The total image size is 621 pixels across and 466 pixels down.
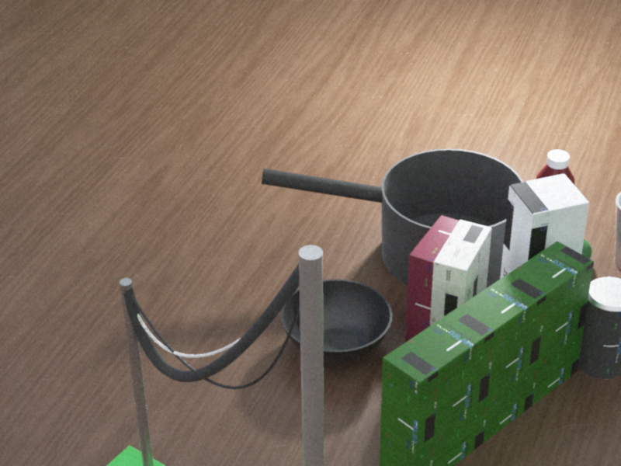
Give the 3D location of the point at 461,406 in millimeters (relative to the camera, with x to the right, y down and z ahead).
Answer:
(173, 199, 1493)

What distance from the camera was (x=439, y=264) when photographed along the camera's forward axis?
1.574 m

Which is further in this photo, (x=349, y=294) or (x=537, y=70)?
(x=537, y=70)

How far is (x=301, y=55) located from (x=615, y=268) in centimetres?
76.5

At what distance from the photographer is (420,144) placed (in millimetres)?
2107

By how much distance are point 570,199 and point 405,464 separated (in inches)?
15.08

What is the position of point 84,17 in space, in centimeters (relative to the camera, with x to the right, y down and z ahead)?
(-42.8, -40.9, 246.8)

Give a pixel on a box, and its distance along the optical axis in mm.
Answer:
(484, 362), 1485 mm

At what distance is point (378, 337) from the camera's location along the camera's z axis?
165.3cm

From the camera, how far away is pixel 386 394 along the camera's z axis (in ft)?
4.790

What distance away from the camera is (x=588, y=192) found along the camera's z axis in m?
1.994

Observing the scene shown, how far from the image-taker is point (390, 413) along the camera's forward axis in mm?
1471

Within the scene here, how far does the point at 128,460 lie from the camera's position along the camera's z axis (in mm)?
1540

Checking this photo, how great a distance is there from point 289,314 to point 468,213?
371mm

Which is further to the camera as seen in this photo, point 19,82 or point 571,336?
point 19,82

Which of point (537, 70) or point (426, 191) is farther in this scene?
point (537, 70)

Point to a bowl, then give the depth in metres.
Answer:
[345, 320], 1.748 metres

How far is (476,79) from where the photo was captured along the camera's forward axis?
2.269 metres

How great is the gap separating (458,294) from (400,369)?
0.203 meters
